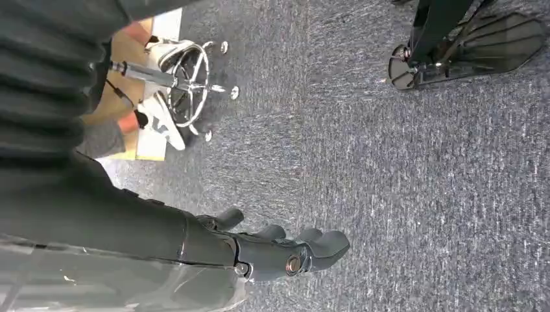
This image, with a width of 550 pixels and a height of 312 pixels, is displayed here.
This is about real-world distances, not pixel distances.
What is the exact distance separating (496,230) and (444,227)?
3.00 inches

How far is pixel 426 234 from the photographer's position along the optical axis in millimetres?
532

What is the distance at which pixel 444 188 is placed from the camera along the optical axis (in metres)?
0.515

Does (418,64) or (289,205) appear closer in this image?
(418,64)

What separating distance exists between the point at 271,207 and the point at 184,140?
571 millimetres

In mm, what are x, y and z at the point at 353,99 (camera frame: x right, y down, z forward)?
(185, -137, 660)

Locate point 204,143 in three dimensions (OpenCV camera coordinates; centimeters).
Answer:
(-27.6, -5.8, 110.0)

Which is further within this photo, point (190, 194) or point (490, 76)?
point (190, 194)

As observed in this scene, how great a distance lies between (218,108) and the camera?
1.045m

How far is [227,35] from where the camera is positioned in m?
1.026

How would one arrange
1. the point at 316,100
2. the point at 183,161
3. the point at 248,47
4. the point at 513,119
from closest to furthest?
the point at 513,119
the point at 316,100
the point at 248,47
the point at 183,161

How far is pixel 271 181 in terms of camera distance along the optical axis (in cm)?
83.4

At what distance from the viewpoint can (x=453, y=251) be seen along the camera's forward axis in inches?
19.66

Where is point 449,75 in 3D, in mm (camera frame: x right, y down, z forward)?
(320, -151, 511)

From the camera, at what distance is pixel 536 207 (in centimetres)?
42.8

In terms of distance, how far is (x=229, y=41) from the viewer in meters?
1.020

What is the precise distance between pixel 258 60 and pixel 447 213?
2.232 ft

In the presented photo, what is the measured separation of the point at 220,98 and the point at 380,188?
0.677m

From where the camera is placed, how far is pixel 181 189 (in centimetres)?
121.7

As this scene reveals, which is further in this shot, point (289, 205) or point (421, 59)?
point (289, 205)

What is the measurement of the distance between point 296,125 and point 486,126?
0.429 m

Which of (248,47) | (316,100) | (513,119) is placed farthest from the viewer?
(248,47)

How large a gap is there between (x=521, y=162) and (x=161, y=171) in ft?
4.335
